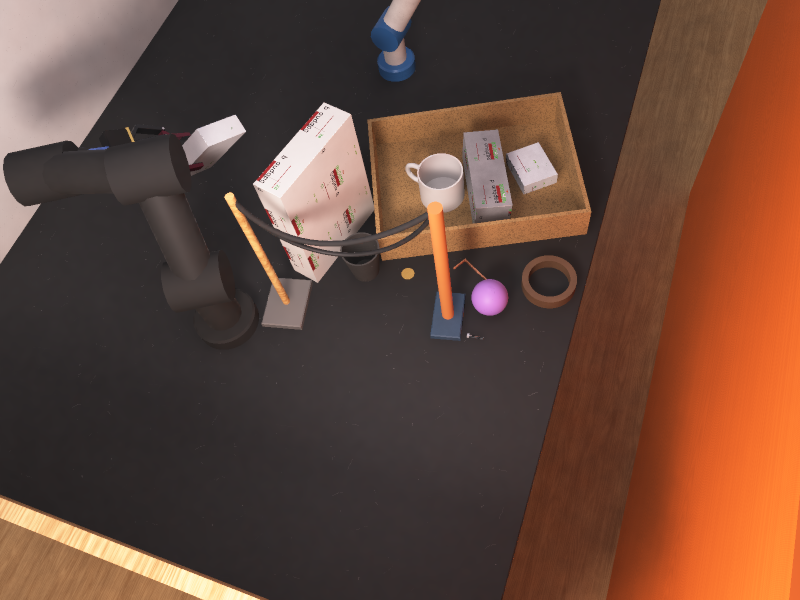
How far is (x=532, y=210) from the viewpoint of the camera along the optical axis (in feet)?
4.630

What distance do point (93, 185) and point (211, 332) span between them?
34.6 centimetres

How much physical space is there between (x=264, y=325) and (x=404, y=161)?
460 millimetres

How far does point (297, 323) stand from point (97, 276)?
1.495 feet

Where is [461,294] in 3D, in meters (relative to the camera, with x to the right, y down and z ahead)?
(0.115, -0.010, 1.328)

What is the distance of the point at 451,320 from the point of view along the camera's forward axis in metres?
1.305

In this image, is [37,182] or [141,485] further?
[141,485]

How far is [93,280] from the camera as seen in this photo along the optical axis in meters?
1.458

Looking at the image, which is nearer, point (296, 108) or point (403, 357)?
point (403, 357)

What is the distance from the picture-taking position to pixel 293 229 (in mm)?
1229

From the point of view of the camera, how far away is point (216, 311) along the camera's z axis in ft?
4.155

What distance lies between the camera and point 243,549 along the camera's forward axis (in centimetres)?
116.9

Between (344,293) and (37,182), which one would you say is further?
(344,293)

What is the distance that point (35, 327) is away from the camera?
4.660 ft

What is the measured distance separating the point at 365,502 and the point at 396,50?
0.963 metres

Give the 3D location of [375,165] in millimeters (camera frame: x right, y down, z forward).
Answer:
(-49, -271, 1434)

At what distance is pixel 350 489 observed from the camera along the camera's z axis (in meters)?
1.195
